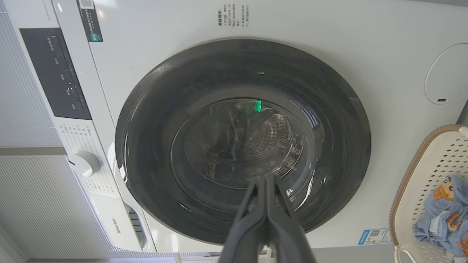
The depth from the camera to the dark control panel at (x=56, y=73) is 35.5 cm.
